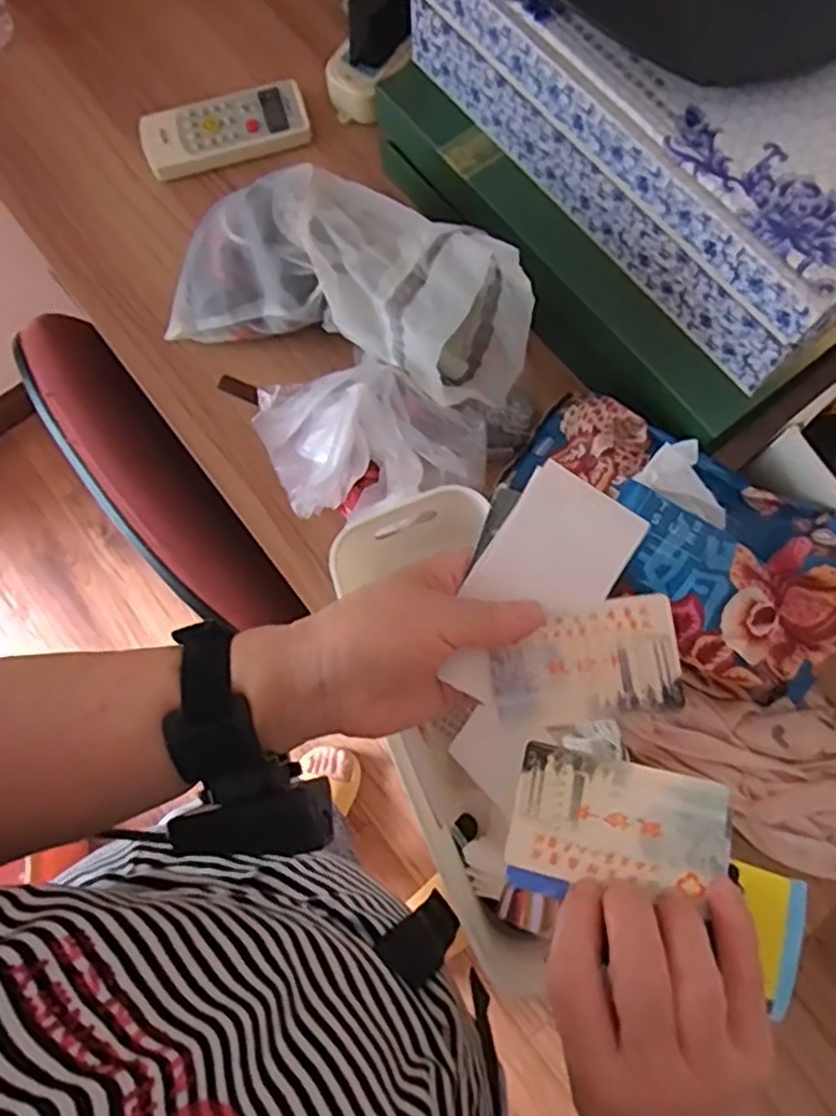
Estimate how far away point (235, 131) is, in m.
0.589
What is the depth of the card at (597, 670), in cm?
34.2
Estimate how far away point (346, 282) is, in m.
0.411
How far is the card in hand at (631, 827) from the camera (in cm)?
30.9
